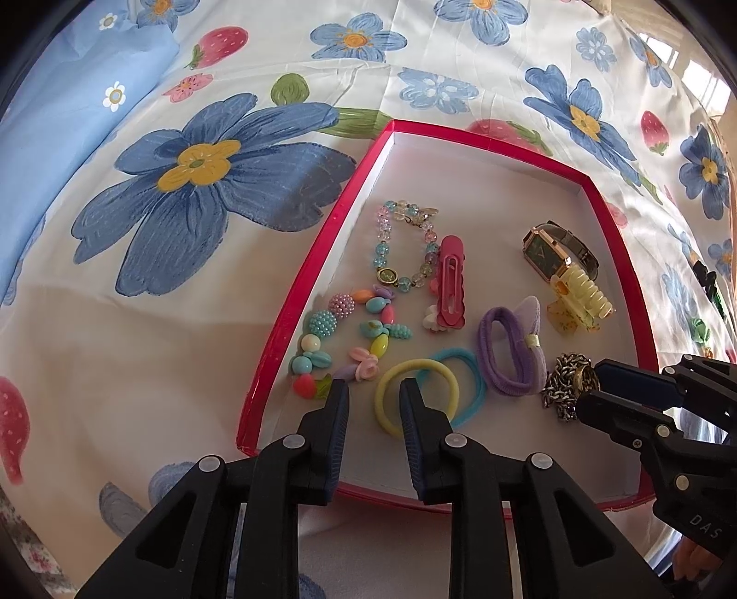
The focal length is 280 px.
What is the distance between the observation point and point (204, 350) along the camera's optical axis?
0.12 meters

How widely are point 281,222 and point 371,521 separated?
0.17m

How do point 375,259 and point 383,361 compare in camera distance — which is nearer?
point 383,361

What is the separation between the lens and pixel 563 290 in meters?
0.14

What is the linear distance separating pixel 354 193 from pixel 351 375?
11.7cm

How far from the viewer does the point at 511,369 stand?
0.440 ft

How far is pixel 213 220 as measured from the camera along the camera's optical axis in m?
0.17

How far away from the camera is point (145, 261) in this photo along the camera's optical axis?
0.15 meters

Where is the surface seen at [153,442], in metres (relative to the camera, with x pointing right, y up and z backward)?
(-0.102, -0.059, -0.093)

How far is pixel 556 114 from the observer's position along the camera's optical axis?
0.32 meters

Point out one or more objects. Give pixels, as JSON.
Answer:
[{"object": "yellow hair tie", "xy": [453, 386]}, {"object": "quilt", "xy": [700, 332]}, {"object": "beaded bracelets", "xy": [343, 334]}]

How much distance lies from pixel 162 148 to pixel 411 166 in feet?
0.87

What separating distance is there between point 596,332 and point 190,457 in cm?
23.8

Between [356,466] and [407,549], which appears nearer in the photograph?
[407,549]

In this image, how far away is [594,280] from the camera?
0.17 m

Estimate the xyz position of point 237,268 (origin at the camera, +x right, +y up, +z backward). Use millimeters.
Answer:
(-79, 27, -150)

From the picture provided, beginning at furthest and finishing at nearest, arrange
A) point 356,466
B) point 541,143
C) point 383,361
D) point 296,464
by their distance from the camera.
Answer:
point 541,143 → point 383,361 → point 356,466 → point 296,464

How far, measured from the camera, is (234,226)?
165 mm
